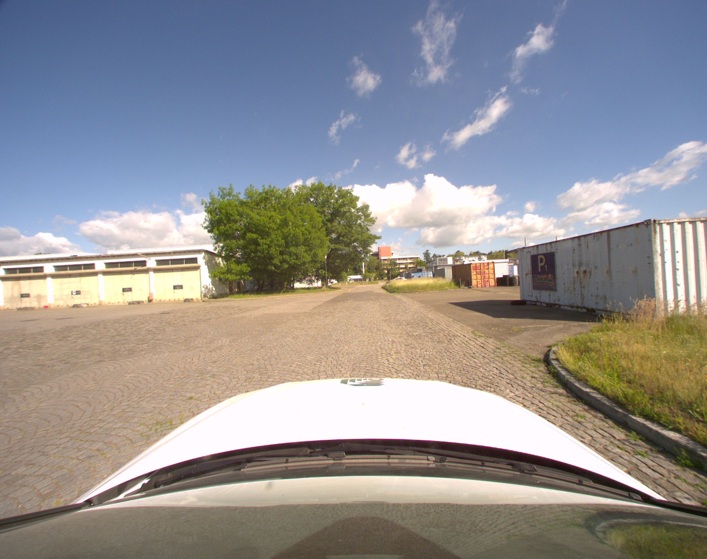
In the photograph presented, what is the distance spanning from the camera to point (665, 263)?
6615mm

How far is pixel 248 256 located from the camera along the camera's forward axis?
34.9m

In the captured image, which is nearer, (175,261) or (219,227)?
(219,227)

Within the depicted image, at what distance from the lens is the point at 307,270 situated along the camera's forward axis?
106 feet

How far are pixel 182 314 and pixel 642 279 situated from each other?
68.1ft

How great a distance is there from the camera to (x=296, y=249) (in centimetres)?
3005

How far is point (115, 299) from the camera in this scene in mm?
30264

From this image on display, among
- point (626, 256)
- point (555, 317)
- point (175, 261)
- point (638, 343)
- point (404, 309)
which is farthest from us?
point (175, 261)

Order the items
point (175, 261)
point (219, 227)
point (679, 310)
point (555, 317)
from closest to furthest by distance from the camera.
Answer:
point (679, 310)
point (555, 317)
point (219, 227)
point (175, 261)

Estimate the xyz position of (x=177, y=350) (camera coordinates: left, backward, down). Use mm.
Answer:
(4421, -6464, 1738)

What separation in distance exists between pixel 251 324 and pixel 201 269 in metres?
24.1

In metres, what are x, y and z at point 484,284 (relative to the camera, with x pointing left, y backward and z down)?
(-12.94, -27.10, 0.66)

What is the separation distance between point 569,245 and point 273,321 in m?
11.4

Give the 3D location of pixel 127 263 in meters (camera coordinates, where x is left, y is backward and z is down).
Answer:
(26.43, -30.24, -1.65)

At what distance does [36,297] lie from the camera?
30602mm

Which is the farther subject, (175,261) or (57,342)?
(175,261)

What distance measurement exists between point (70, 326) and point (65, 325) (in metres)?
0.91

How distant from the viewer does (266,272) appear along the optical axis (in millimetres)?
32874

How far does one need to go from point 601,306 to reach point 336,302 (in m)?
14.1

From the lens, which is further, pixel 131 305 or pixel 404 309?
pixel 131 305

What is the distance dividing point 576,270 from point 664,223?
273 cm

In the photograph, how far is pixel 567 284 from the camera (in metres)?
9.60

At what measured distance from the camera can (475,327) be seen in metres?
7.78
